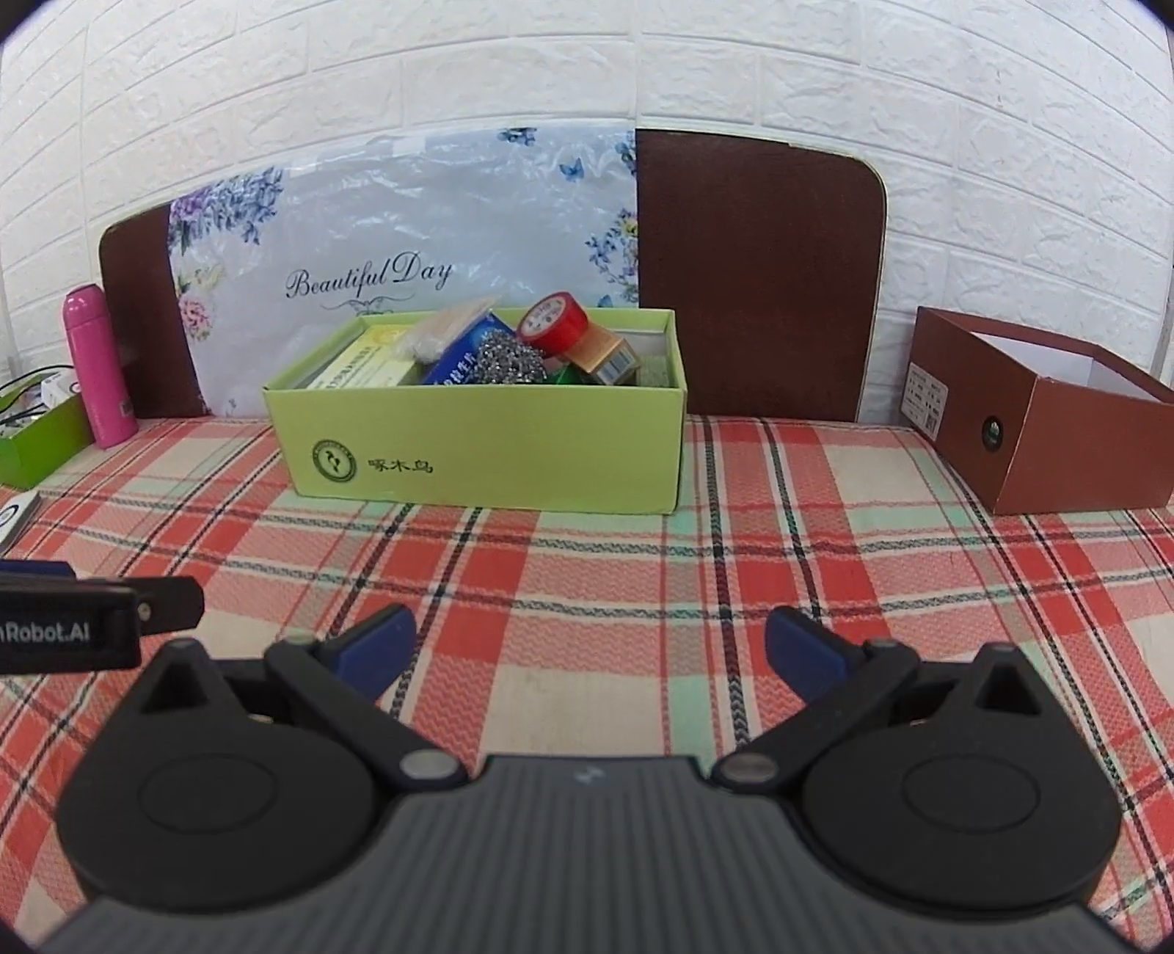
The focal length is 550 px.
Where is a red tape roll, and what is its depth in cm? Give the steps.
Location: (556, 323)
Endpoints: (532, 346), (576, 302)
Apparent size = √((576 - 532)² + (346 - 302)²) = 62 px
Physical size ≈ 4.2 cm
Distance = focal length × physical size / apparent size = 550 × 4.2 / 62 = 37.3 cm
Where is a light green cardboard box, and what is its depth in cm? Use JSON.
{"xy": [585, 448], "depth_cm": 32.2}
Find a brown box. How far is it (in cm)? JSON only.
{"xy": [1045, 422], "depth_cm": 27.7}
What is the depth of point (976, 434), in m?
0.340
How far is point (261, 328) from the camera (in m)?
0.465
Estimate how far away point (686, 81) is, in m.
0.357
